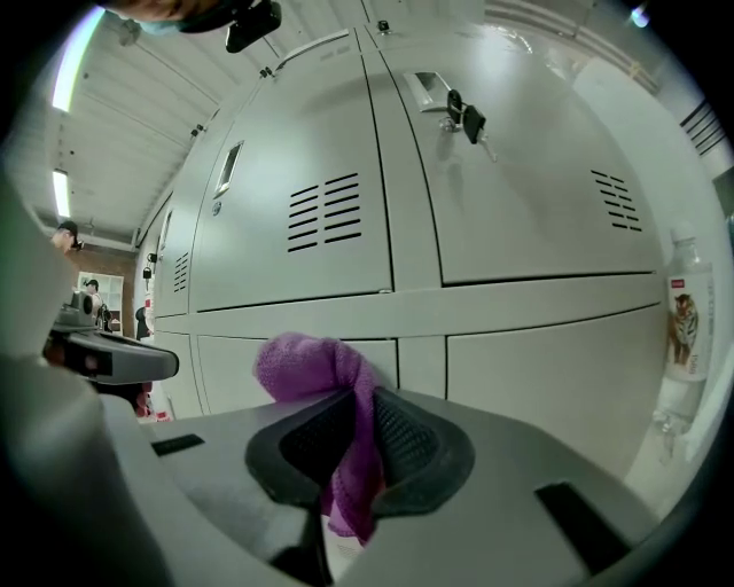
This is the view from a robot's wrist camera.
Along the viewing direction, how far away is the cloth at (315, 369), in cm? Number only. 10.6
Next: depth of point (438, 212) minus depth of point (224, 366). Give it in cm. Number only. -5.3
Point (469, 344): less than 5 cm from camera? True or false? false
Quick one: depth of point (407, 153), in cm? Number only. 10.9
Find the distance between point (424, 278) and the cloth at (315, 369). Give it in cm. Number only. 9.1
